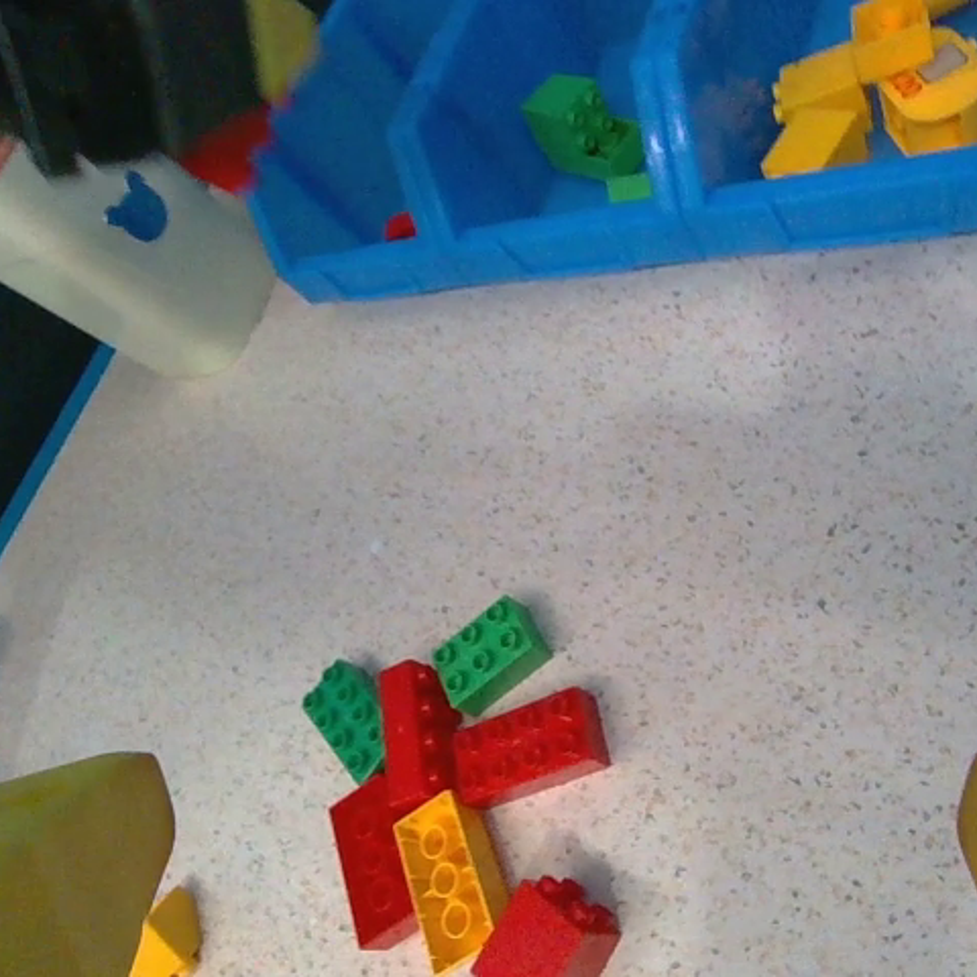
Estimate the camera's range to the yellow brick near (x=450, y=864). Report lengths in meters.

0.322 meters

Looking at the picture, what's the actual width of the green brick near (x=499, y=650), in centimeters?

3.5 centimeters

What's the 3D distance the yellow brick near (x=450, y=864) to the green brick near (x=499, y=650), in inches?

3.5 inches

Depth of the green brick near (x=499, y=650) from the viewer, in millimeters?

360 millimeters

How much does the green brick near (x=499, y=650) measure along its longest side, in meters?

0.050 meters

